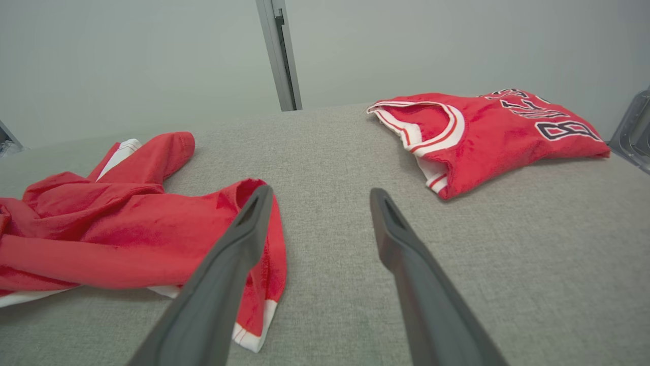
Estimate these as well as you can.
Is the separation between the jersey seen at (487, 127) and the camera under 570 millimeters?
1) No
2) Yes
2
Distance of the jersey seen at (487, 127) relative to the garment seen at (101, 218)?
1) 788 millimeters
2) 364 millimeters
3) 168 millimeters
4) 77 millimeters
2
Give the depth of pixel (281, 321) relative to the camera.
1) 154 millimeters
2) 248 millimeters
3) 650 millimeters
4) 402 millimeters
1
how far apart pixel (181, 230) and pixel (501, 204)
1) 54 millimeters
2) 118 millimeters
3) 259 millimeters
3
